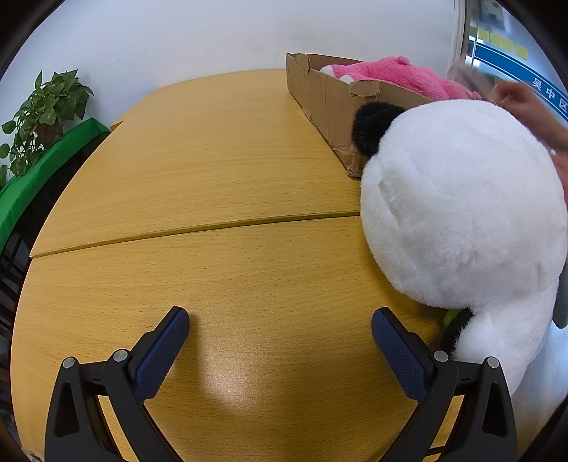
more distant: the spot at pixel (290, 143) or the spot at pixel (337, 69) = spot at pixel (337, 69)
more distant: the spot at pixel (226, 155) or the spot at pixel (228, 385) = spot at pixel (226, 155)
more distant: the spot at pixel (201, 95) or the spot at pixel (405, 98) = spot at pixel (201, 95)
Euclidean distance the spot at pixel (228, 385) to the spot at pixel (226, 155) (mm) = 202
